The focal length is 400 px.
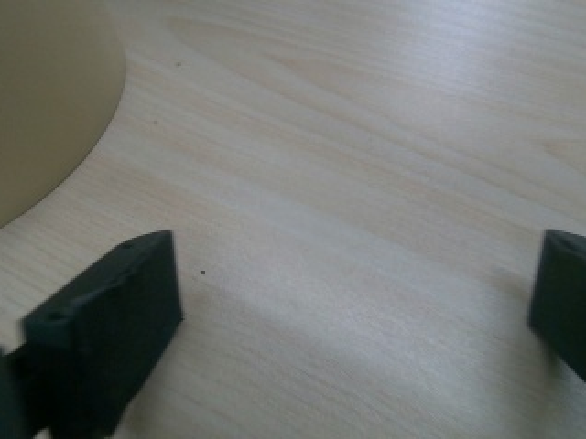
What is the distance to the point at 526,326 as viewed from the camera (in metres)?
0.095

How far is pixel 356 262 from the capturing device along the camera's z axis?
0.107m

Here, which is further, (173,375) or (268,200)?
(268,200)

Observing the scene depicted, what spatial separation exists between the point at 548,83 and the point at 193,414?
0.149 metres

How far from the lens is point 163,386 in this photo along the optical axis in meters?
0.096

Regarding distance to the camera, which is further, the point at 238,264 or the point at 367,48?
the point at 367,48

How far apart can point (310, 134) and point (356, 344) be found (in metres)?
0.067

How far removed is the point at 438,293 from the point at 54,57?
12.0 centimetres

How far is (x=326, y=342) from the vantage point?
0.320ft

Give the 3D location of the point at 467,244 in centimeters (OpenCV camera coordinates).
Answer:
(4.8, 0.7, 10.6)

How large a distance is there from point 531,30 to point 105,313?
16.7 centimetres

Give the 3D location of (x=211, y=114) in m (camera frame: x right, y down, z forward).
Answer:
(-0.027, -0.035, 0.136)

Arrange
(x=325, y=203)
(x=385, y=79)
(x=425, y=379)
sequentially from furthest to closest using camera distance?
(x=385, y=79)
(x=325, y=203)
(x=425, y=379)

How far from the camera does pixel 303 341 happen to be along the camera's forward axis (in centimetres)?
9.8

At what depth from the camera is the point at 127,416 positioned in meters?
0.094

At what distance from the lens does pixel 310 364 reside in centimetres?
9.6

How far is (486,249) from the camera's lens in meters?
0.105

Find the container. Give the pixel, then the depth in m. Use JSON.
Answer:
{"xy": [8, 116], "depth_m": 0.104}
